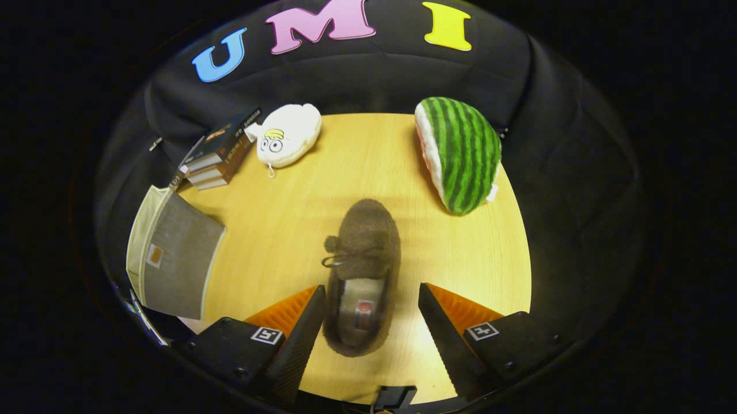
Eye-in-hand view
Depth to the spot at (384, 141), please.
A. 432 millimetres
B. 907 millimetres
A. 432 millimetres
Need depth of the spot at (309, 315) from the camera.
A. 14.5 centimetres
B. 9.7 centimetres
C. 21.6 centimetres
B. 9.7 centimetres
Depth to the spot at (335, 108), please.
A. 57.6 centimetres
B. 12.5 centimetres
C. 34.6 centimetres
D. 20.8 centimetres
A. 57.6 centimetres
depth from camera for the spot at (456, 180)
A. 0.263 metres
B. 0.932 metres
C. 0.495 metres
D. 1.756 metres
A. 0.263 metres
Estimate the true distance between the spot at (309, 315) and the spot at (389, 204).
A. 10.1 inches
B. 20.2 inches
A. 10.1 inches
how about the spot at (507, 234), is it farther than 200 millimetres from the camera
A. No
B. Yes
B. Yes
